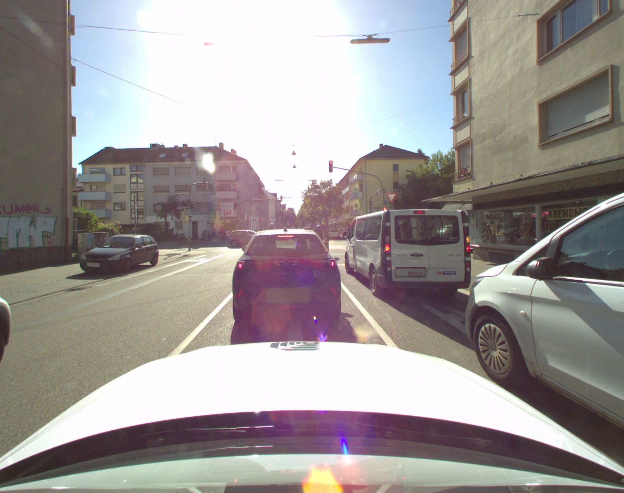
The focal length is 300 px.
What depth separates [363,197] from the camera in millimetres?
47479

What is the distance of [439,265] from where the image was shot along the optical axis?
648 centimetres

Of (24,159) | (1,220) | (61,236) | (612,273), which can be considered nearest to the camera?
(612,273)

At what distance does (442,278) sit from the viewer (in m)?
6.52

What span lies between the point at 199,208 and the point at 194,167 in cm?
638

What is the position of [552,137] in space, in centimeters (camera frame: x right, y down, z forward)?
(775, -353, 1022)

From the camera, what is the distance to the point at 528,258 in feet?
8.73

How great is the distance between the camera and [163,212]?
121 ft

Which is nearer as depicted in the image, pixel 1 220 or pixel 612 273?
pixel 612 273

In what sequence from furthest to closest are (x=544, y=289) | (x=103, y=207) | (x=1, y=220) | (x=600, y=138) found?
(x=103, y=207) → (x=1, y=220) → (x=600, y=138) → (x=544, y=289)

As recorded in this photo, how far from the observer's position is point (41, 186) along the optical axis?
39.8 ft

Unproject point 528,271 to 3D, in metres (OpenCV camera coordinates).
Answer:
(1.79, 0.20, 2.68)

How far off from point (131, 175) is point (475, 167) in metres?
48.7

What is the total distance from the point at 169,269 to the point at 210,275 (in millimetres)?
2895

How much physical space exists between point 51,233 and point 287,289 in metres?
14.0

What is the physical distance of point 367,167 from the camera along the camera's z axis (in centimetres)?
4698

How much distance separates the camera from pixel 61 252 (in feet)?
44.0

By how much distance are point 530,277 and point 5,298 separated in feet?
17.7

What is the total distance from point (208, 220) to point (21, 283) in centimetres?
4463

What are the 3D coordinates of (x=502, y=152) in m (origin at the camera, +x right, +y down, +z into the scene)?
(7.44, -3.68, 12.28)

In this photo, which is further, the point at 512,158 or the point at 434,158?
the point at 434,158

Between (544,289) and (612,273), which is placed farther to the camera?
(544,289)

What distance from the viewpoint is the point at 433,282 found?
6381 mm
